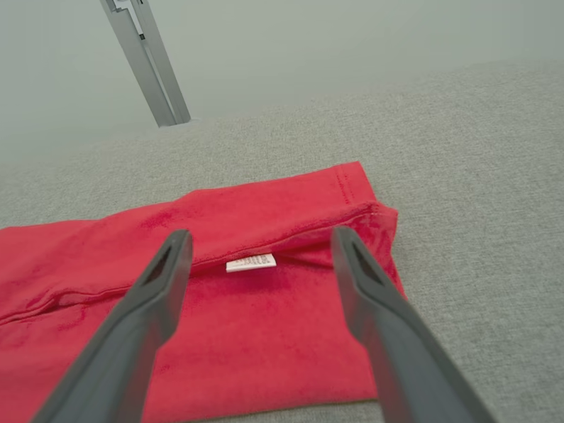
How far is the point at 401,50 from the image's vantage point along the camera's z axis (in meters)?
0.673

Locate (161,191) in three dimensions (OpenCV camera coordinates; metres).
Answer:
(-0.105, -0.017, 0.298)

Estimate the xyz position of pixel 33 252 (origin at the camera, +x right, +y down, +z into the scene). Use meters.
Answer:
(-0.178, 0.029, 0.234)

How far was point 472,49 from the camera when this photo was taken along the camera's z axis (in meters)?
0.677

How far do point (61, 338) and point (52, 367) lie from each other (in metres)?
0.020

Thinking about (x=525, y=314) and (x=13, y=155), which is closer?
(x=525, y=314)

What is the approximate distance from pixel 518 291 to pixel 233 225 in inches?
6.35

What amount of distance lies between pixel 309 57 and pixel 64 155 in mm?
470

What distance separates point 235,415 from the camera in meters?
0.162

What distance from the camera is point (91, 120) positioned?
2.389ft

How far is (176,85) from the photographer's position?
0.693 m

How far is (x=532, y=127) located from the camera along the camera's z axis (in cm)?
29.0

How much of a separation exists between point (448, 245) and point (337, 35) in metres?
0.553

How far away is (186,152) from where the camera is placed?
0.351 metres

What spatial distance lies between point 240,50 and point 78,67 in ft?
1.072

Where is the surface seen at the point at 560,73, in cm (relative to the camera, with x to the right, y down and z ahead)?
(27.6, -13.7, 36.3)

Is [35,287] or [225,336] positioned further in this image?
[35,287]

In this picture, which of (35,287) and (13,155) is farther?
(13,155)

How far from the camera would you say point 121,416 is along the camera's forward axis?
58 mm

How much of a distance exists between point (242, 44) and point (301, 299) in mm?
585

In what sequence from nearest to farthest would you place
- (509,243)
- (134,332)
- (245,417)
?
(134,332)
(245,417)
(509,243)

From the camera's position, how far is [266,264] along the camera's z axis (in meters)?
0.190

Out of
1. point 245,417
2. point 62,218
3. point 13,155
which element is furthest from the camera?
point 13,155
